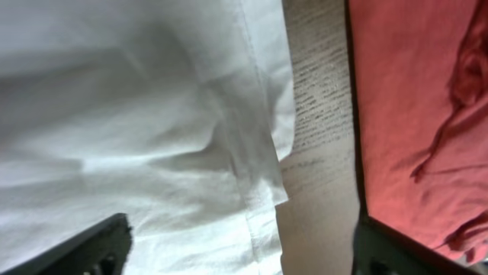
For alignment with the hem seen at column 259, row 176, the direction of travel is right.
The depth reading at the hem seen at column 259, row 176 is 14.3 cm.
